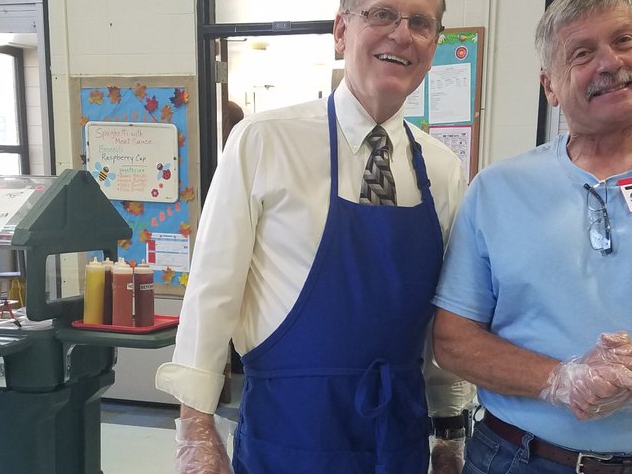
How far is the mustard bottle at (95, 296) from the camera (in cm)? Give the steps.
Edges: (97, 258), (93, 325)
Actual span: about 24.3 cm
Span in pixels = sqrt((97 - 93)^2 + (325 - 258)^2) = 67 px
Focal length: about 1000 px
Distance from the camera = focal length * actual span / span in pixels = 1000 * 24.3 / 67 = 362.7 cm
